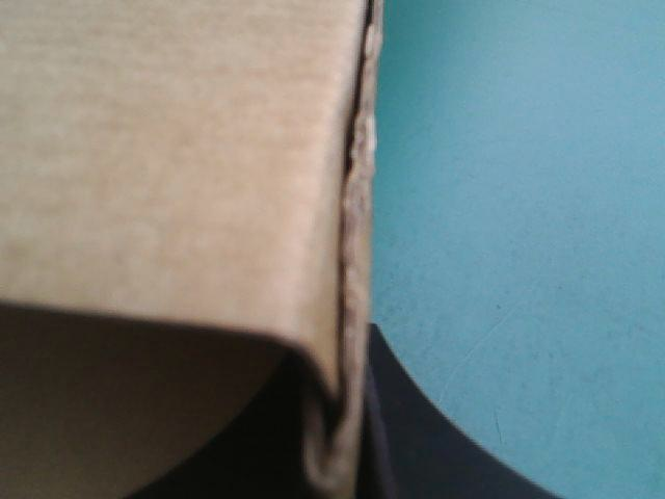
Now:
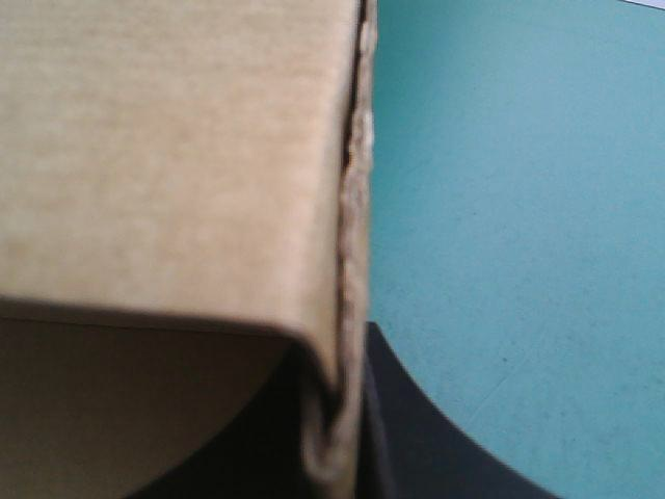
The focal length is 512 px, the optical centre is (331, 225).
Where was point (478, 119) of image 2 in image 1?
[478, 88]
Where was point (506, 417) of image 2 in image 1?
[498, 357]
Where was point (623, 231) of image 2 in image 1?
[614, 193]
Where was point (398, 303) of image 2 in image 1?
[399, 255]
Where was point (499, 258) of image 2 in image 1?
[495, 216]
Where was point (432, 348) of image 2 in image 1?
[430, 296]
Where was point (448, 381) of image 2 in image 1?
[444, 325]
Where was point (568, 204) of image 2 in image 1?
[562, 168]
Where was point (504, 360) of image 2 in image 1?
[497, 307]
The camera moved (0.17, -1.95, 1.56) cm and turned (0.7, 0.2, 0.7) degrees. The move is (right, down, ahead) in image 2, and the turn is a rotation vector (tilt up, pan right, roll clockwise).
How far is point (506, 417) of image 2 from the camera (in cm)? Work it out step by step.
Match in image 1: (498, 357)
Lens distortion: small
With the camera's turn undone = (498, 357) rotated by (-0.7, -0.2, -0.7) degrees = (498, 361)
Disparity in y = 361 - 417 = -56 px
Pixels from centre = 361 - 225 = 136 px
Depth = (focal length × move down - pixels from centre × move ahead) / disparity = (512 × (-1.95) - 136 × 1.56) / (-56) = (-998.4 - 212.16) / (-56) = -1210.56 / (-56) = 21.6 cm
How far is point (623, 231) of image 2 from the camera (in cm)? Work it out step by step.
Match in image 1: (614, 193)
Lens distortion: small
With the camera's turn undone = (614, 193) rotated by (-0.7, -0.2, -0.7) degrees = (611, 196)
Disparity in y = 196 - 231 = -35 px
Pixels from centre = 196 - 225 = -29 px
Depth = (focal length × move down - pixels from centre × move ahead) / disparity = (512 × (-1.95) - (-29) × 1.56) / (-35) = (-998.4 - (-45.24)) / (-35) = -953.16 / (-35) = 27.2 cm
